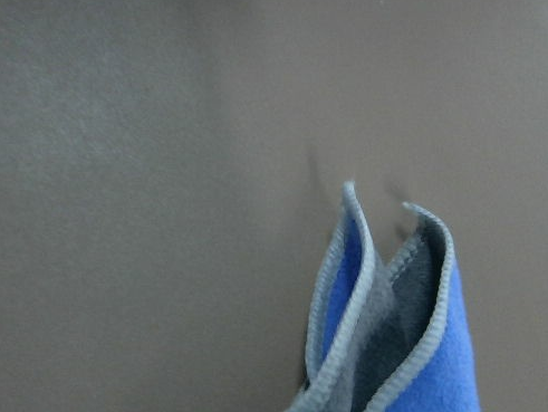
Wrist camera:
Is it the surface at <188, 373> or the surface at <375, 46> that's farther from the camera?
Answer: The surface at <375, 46>.
